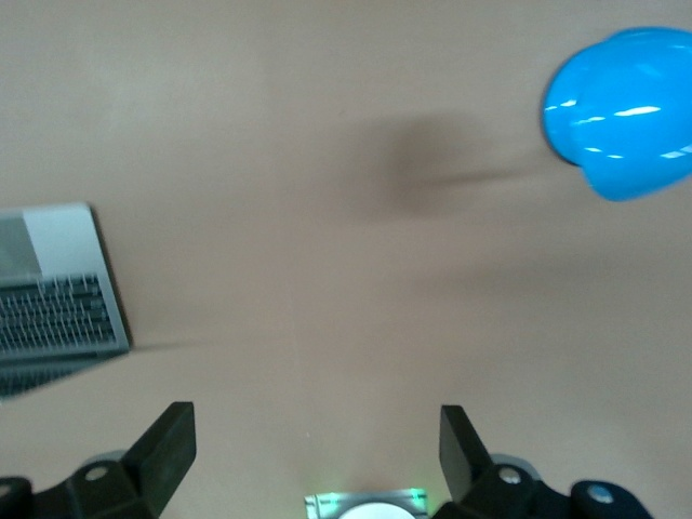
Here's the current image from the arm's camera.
Say whether the blue desk lamp is less than 0.16 m from the pincer tips. Nope.
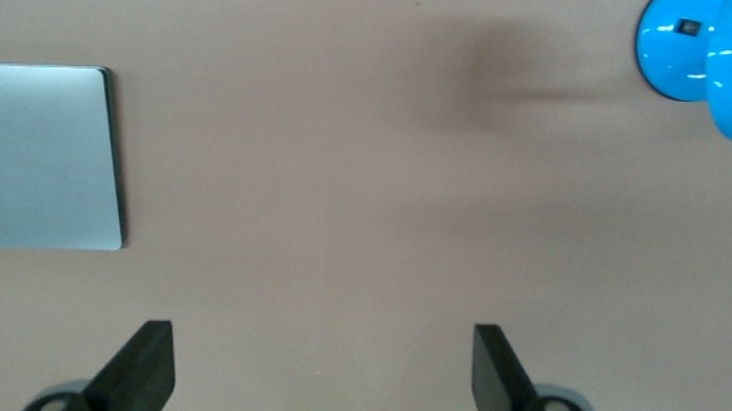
Say whether the blue desk lamp is less than 0.7 m from the pincer tips. Yep.
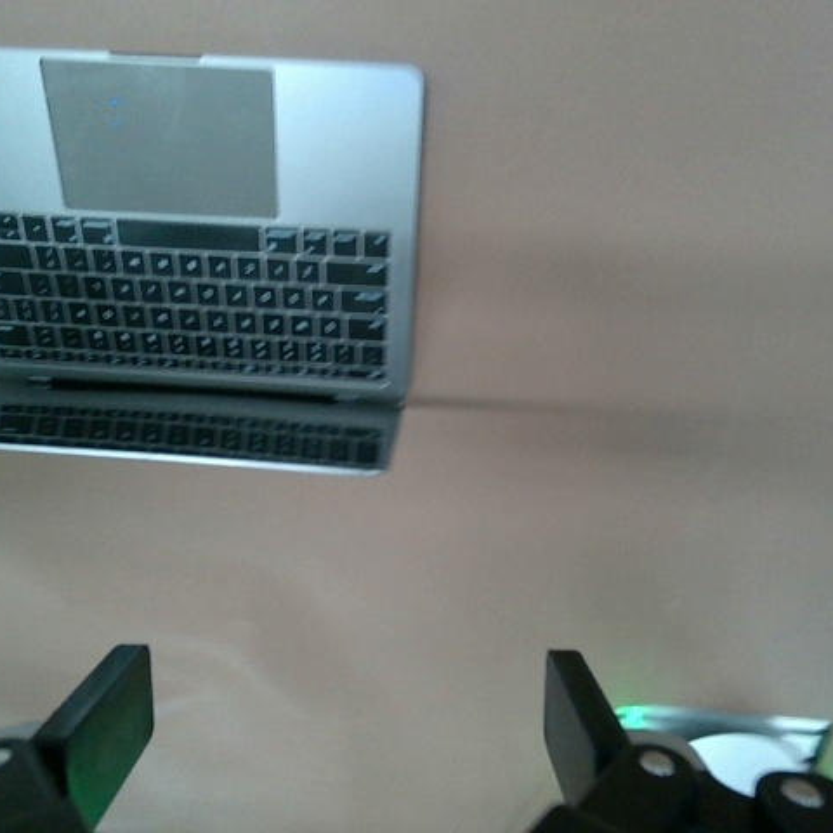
Say whether the laptop at (x=169, y=224) is less than 0.64 m from the pincer tips. Yep.
